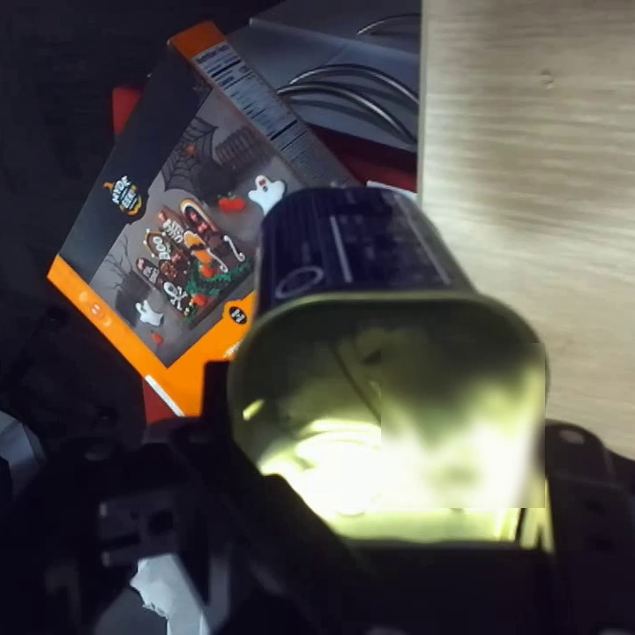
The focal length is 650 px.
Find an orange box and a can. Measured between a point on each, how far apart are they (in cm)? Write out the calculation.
Orange box: pixel (219, 151), depth ≈ 46.3 cm
Can: pixel (388, 386), depth ≈ 12.7 cm
Gap in the image plane ≈ 14.0 cm
Depth gap = 46.3 - 12.7 = 33.6 cm
Distance = √(gap in the image plane² + depth gap²) = √(14.0² + 33.6²) = 36.4 cm
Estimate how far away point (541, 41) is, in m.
0.190
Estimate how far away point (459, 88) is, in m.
0.210
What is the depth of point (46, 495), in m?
0.104
